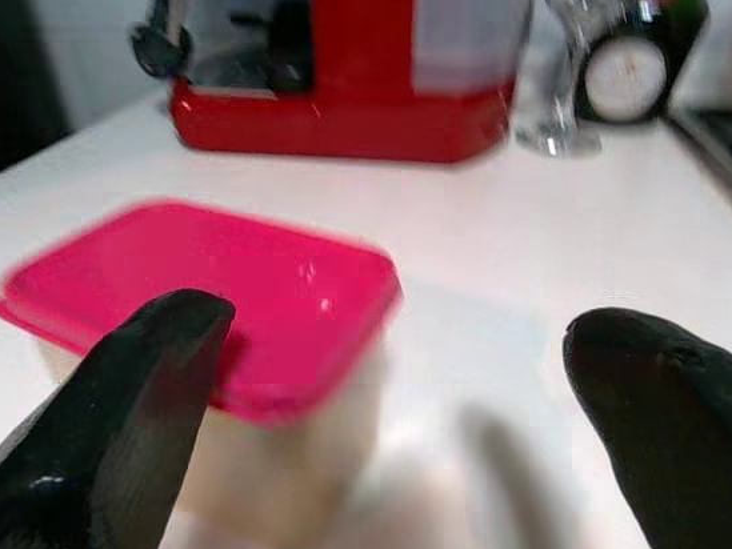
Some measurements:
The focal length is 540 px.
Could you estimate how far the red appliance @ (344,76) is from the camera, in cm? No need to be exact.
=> roughly 36 cm
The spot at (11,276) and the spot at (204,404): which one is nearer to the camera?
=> the spot at (204,404)
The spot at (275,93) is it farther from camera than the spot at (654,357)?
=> yes
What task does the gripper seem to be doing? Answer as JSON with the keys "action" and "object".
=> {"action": "reaching for", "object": "container with a pink lid"}
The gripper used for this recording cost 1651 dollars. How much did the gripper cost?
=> The gripper cost 1651 dollars.
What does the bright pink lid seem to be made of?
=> It seems to be made of plastic.
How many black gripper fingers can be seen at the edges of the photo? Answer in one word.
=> Two
